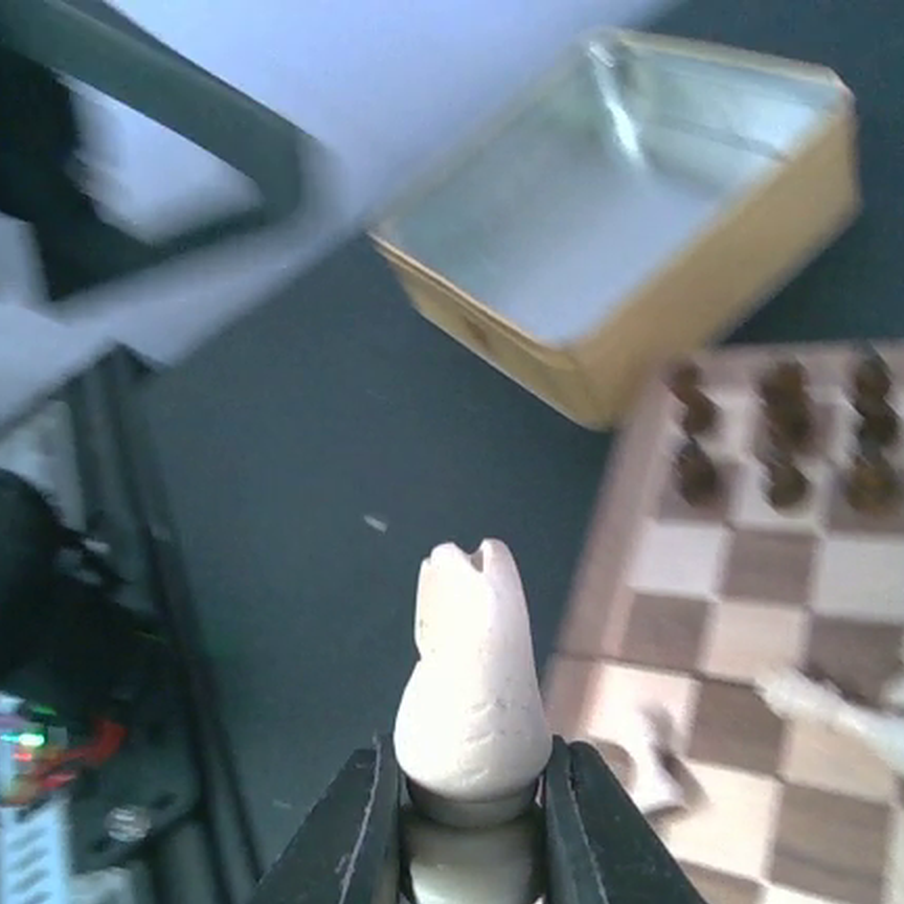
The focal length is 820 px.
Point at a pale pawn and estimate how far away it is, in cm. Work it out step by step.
Position in the image: (469, 731)
Opposite edges: (402, 697), (534, 672)
Apparent size = √((534 − 402)² + (697 − 672)²) = 134 px
True size ≈ 1.3 cm
Depth = focal length × true size / apparent size = 820 × 1.3 / 134 = 8.0 cm
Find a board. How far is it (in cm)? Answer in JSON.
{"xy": [796, 835], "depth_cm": 23.5}
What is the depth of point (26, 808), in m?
0.41
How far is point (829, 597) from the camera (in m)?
0.27
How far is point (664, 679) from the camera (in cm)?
27.7
